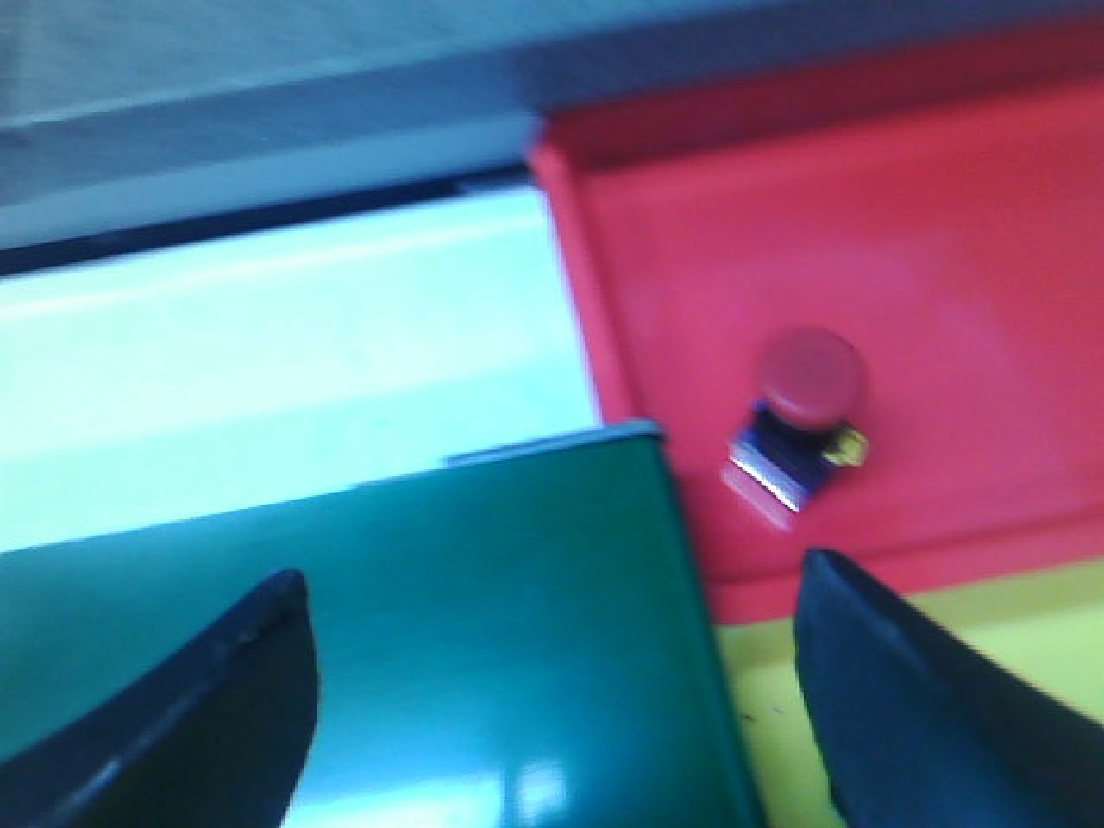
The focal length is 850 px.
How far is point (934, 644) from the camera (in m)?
0.09
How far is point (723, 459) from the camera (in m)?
0.36
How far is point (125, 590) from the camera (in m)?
0.28
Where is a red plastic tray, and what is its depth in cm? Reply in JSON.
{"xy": [903, 202], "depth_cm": 42.0}
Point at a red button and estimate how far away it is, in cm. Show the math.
Location: (811, 370)
Opposite edges: (759, 379), (865, 379)
Size in the image = 865 − 759 = 106 px
Real size ≈ 3.5 cm
Distance = focal length × real size ÷ size in the image = 850 × 3.5 ÷ 106 = 28.1 cm
